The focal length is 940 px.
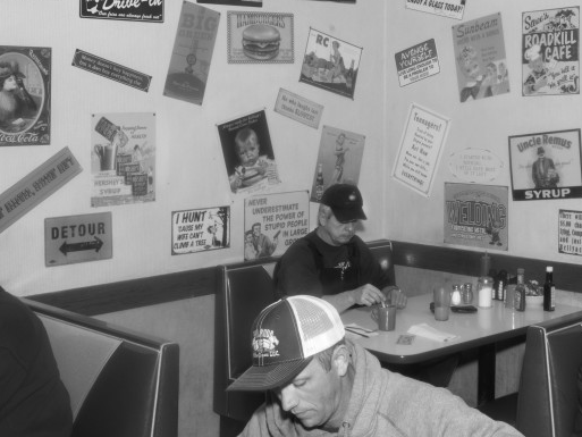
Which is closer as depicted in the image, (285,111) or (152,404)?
(152,404)

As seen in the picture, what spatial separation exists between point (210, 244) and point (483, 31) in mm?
1786

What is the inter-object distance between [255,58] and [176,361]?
213 centimetres

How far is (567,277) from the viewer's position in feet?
14.8

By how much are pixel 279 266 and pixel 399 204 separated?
4.01 ft

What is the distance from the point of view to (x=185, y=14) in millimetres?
4562

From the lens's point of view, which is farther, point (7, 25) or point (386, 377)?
point (7, 25)

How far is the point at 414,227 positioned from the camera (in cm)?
534

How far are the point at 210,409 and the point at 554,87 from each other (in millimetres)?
2352

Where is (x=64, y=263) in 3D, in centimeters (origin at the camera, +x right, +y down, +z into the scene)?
(-100, 20, 429)

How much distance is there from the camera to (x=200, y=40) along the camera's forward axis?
4.62 meters

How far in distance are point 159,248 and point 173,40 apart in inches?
39.3

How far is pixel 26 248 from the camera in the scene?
4.17 meters

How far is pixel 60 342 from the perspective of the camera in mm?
3594

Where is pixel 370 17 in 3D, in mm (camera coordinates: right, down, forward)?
(451, -1143, 5296)

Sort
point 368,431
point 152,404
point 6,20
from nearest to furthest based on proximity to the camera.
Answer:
point 368,431, point 152,404, point 6,20

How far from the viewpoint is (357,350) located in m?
2.10

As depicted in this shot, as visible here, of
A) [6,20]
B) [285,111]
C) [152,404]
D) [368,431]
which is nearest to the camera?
[368,431]

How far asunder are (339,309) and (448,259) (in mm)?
1096

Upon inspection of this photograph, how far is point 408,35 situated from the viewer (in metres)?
5.23

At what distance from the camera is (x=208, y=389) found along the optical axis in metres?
4.84

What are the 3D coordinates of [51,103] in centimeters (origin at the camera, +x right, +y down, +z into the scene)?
(-105, -51, 420)

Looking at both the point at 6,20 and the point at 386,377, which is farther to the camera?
the point at 6,20
